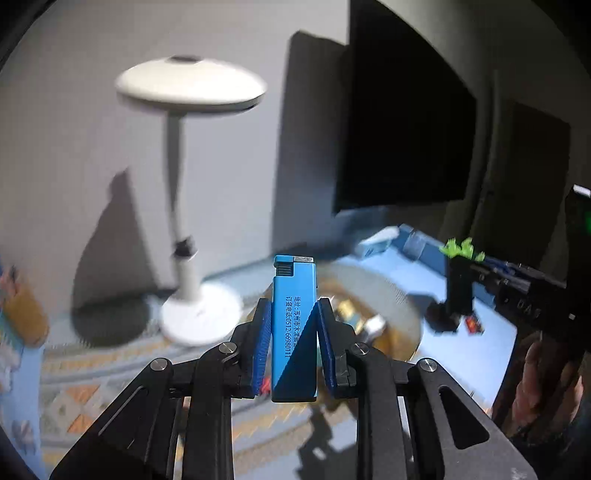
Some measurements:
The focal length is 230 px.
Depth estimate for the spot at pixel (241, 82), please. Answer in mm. Roughly 189 millimeters.
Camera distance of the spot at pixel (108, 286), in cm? Close to 34.6 centimeters.
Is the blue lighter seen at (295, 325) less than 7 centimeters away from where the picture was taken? No
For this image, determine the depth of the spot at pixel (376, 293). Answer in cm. 43.6 centimeters from the camera.
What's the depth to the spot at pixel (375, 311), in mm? Its depth is about 431 millimeters.
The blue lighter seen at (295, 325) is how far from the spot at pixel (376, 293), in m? My estimate is 0.371 meters.
